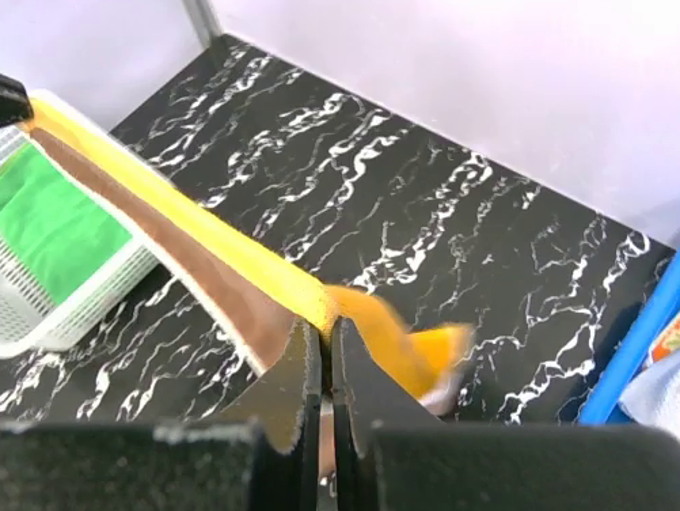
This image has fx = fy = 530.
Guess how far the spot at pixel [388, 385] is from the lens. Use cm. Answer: 9.5 cm
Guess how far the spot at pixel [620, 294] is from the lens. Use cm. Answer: 59.4 cm
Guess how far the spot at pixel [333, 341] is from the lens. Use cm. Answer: 12.4 cm
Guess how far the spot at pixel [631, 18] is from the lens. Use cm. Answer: 44.7 cm
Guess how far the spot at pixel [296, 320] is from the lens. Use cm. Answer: 14.2 cm
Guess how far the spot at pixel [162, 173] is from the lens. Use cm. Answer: 77.3 cm
